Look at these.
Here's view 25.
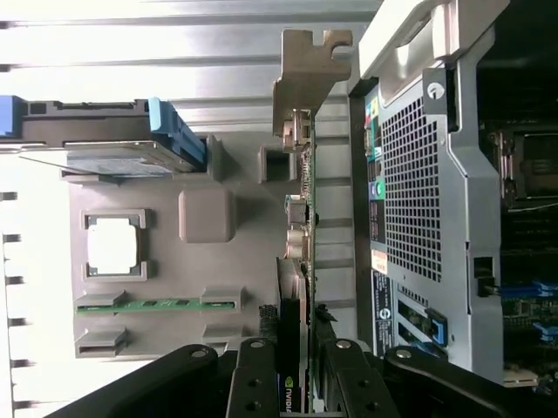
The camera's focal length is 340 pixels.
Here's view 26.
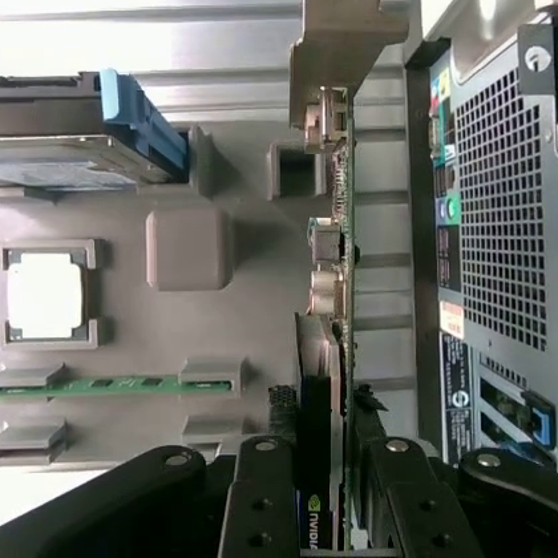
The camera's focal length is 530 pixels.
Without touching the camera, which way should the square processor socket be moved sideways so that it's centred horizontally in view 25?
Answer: Right.
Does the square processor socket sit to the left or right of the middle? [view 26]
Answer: Left.
